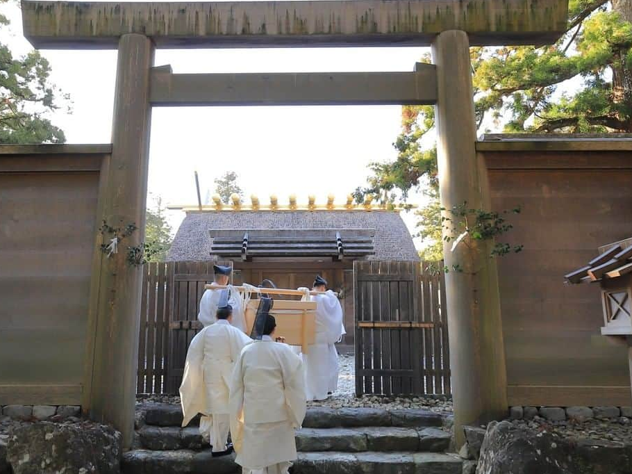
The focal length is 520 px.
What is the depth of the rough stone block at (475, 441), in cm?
494.9
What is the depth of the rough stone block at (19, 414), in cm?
535.2
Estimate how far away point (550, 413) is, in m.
5.227
